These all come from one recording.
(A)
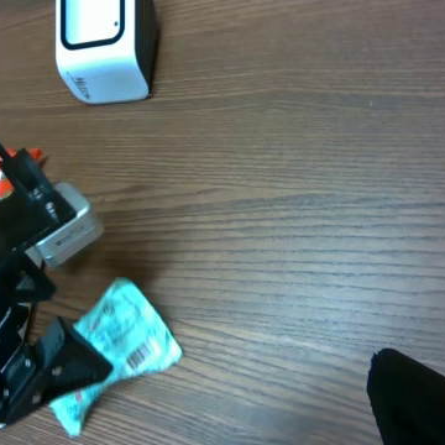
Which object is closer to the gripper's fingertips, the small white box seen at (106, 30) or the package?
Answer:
The package
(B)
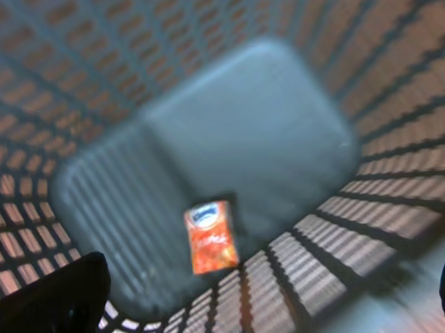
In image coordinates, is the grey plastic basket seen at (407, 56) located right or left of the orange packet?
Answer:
Right
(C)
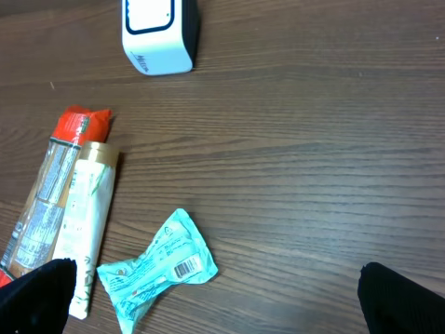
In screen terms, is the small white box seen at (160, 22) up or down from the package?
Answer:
Up
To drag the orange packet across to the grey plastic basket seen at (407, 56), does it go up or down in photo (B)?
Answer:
Up
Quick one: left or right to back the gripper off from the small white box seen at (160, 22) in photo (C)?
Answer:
Right
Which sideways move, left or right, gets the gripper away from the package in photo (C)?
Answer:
Right
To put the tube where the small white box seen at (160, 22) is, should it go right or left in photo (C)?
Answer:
Right
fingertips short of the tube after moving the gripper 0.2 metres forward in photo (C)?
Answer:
Yes
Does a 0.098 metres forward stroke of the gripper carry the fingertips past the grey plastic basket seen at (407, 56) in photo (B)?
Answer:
No
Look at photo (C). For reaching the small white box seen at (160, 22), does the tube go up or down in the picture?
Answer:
Up
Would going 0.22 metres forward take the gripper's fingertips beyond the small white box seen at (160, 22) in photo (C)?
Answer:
No
